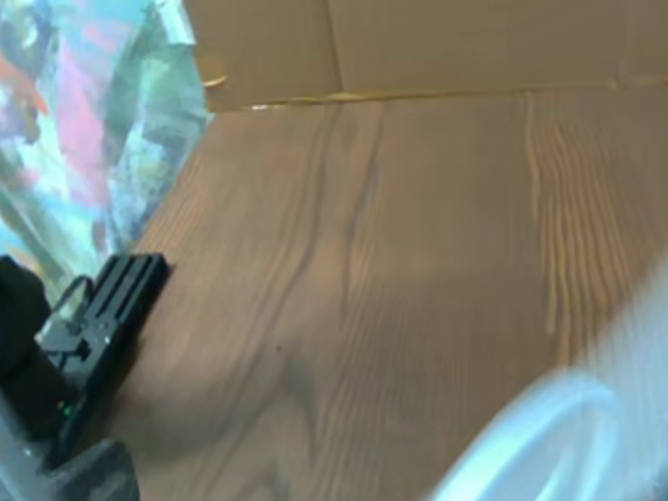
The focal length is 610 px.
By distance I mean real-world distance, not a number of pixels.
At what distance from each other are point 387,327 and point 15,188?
869 millimetres

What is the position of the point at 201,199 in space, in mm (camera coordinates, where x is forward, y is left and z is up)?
(769, 161, 61)

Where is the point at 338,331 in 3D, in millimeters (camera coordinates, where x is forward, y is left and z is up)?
(556, -6, -74)

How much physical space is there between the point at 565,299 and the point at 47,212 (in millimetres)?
973

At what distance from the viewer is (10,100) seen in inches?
40.35

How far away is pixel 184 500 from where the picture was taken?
45.4 cm

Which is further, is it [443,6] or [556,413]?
[443,6]

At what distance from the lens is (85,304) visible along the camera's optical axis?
0.608m

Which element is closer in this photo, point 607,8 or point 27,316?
point 27,316

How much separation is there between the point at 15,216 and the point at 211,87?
1.652 ft

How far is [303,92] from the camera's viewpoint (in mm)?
916

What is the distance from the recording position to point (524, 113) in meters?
0.793

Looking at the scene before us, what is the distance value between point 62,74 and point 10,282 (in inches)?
24.91

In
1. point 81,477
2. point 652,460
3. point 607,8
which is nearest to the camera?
point 81,477

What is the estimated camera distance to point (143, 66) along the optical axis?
942mm

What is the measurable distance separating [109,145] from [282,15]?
39.0 centimetres

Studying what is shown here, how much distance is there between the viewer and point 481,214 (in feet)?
2.120

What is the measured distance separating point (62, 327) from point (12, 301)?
0.469 feet

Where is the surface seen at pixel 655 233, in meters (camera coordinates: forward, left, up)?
(0.577, -0.318, 0.017)

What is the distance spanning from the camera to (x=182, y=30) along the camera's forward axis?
2.930 ft

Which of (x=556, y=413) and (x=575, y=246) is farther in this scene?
(x=575, y=246)

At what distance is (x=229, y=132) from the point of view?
89.4 centimetres

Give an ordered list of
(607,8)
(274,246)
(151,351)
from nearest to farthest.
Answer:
(151,351)
(274,246)
(607,8)
